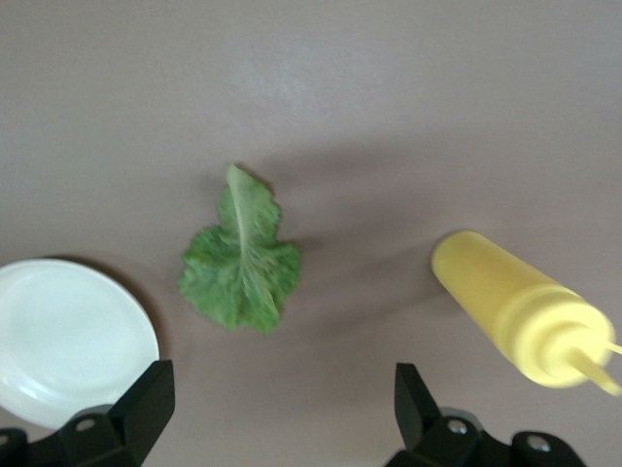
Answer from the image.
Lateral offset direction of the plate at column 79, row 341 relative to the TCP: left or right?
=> In this image, the plate at column 79, row 341 sits on the gripper's left.
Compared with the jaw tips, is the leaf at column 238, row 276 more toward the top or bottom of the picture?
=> The leaf at column 238, row 276 is nearer the top of the picture than the jaw tips.
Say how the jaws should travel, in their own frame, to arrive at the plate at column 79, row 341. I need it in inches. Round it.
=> Measured from the fingertips in the gripper's frame, the plate at column 79, row 341 lies 10 inches to the left, 3 inches down and 9 inches forward.
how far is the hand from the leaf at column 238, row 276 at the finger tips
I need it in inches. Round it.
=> Measured from the fingertips, the leaf at column 238, row 276 is 9 inches away.
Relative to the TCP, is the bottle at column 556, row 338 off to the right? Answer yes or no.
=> yes
